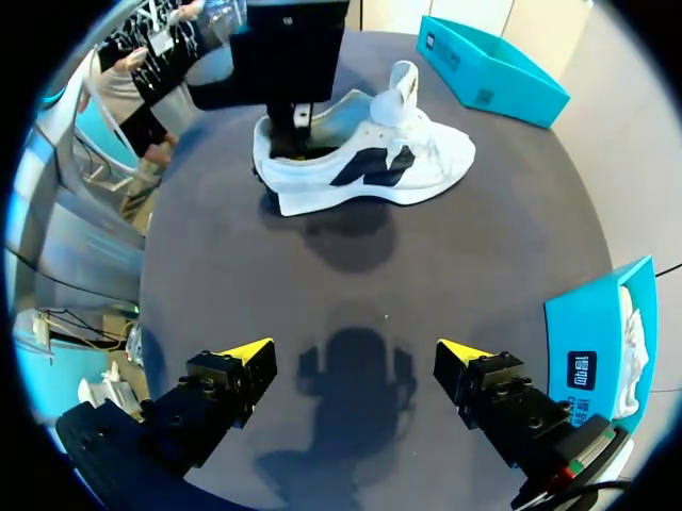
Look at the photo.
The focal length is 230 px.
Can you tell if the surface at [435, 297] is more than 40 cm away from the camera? Nope
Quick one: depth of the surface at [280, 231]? About 27.3 cm
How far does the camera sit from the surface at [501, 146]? About 32.2 cm
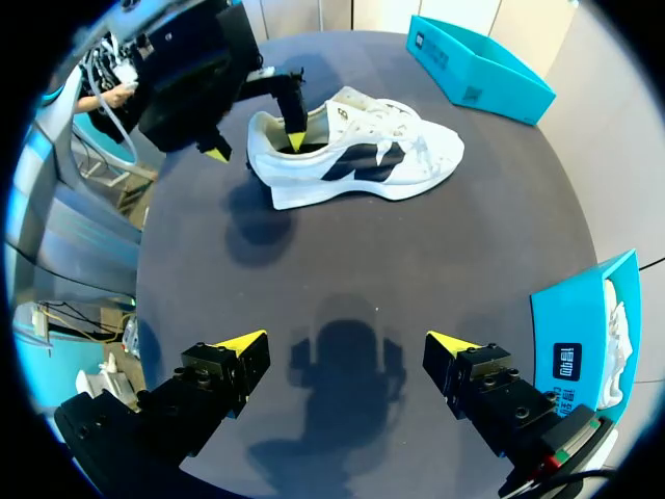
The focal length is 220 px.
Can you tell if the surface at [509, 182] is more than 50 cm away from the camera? Nope
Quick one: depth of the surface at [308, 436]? About 20.0 cm
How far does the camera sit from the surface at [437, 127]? About 25.5 cm
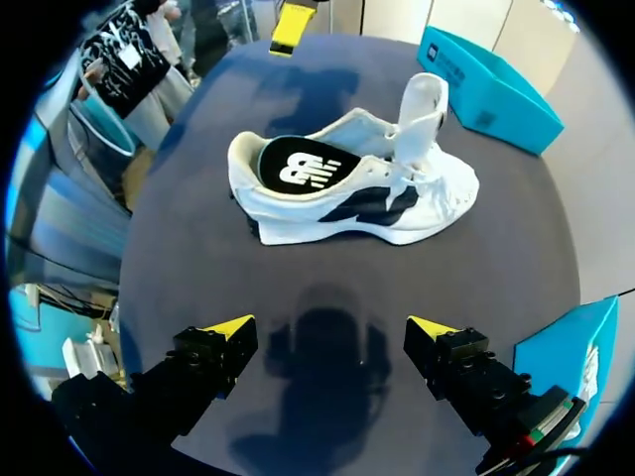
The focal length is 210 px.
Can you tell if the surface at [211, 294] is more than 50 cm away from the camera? Nope
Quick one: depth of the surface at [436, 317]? About 21.4 cm
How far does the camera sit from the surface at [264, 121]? About 30.3 cm
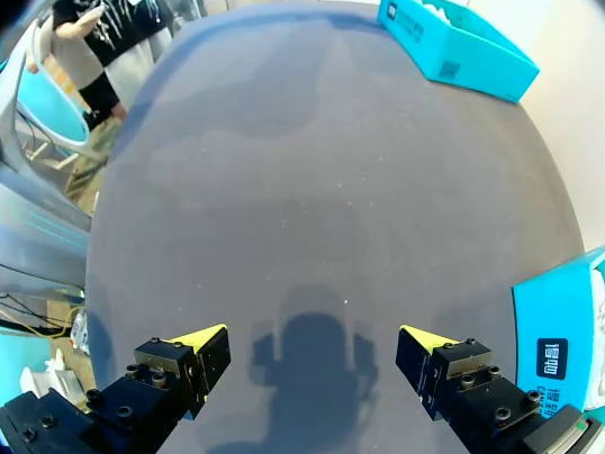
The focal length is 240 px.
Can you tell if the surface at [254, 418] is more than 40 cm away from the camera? Nope
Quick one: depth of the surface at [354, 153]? About 30.0 cm
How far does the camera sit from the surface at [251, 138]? About 31.6 cm
